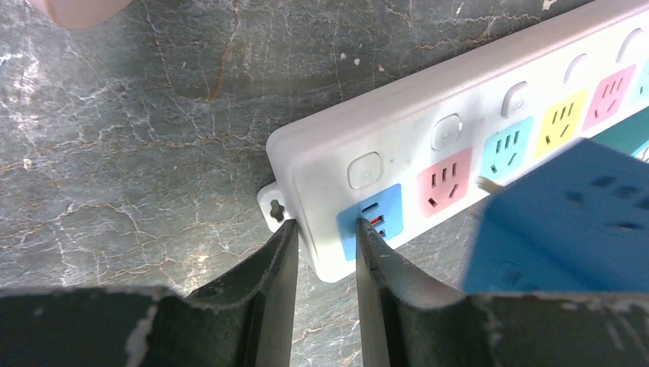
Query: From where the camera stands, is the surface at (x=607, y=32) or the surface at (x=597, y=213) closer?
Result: It looks like the surface at (x=597, y=213) is nearer.
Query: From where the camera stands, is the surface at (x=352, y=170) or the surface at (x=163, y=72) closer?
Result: It looks like the surface at (x=163, y=72) is nearer.
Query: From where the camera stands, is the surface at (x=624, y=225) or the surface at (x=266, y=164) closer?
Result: It looks like the surface at (x=624, y=225) is nearer.
